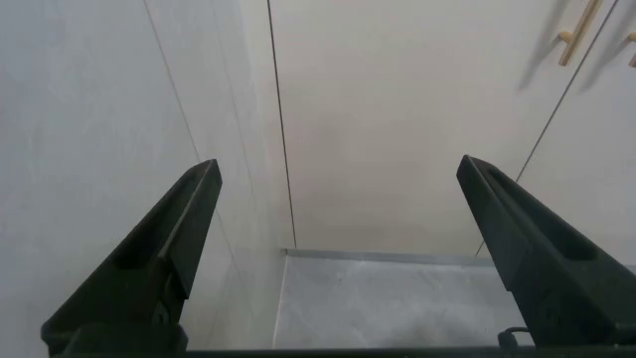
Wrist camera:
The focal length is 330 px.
### checking depth order, the spot at pixel 427,312 or the spot at pixel 257,119 nearer the camera?
spot at pixel 257,119

### When you look at this photo, can you tell me which of the two, the spot at pixel 566,149 or the spot at pixel 182,68, is positioned farther away from the camera that took it?
spot at pixel 566,149

### Now determine: the spot at pixel 505,315 or the spot at pixel 163,145, which is farther from the camera?
spot at pixel 505,315

